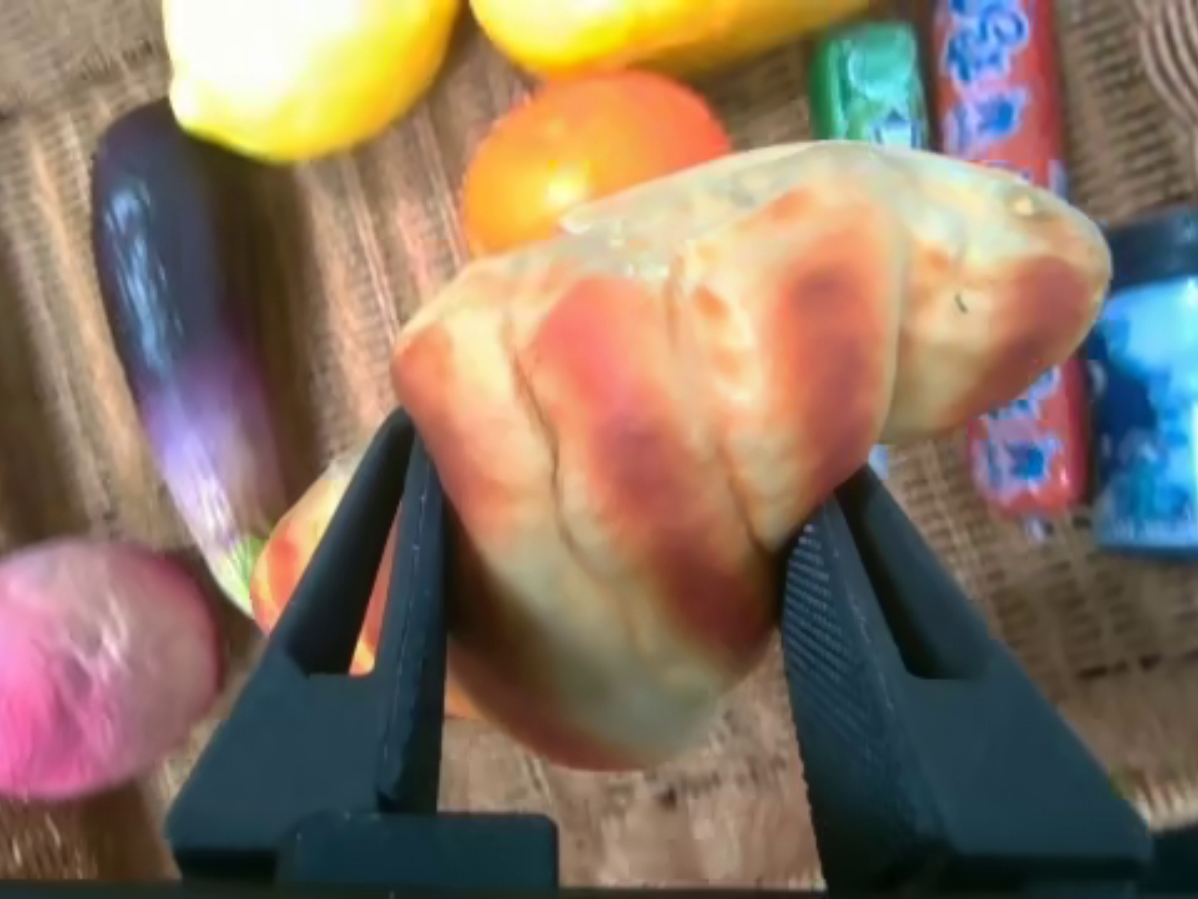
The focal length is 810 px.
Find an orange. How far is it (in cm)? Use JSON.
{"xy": [587, 151], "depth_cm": 18.6}
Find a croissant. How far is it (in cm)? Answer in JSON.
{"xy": [735, 428], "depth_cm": 8.7}
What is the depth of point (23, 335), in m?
0.281
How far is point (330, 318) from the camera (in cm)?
26.6
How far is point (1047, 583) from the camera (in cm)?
23.2
